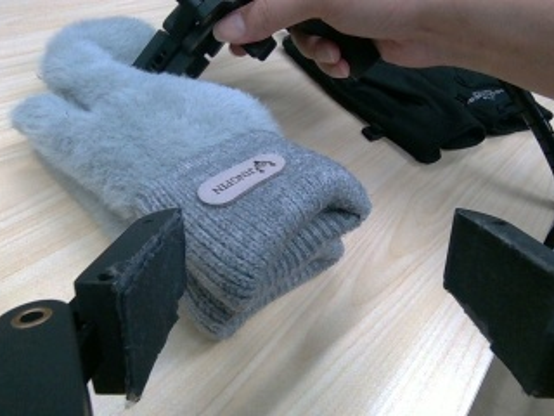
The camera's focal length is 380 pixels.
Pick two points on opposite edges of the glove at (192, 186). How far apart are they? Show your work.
True size: about 18.5 cm
Opposite edges: (41, 69), (309, 278)
Size in pixels = sqrt((309 - 41)^2 + (278 - 69)^2) = 340 px
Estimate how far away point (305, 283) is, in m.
0.196
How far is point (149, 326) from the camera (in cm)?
7.7
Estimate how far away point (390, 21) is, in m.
0.200
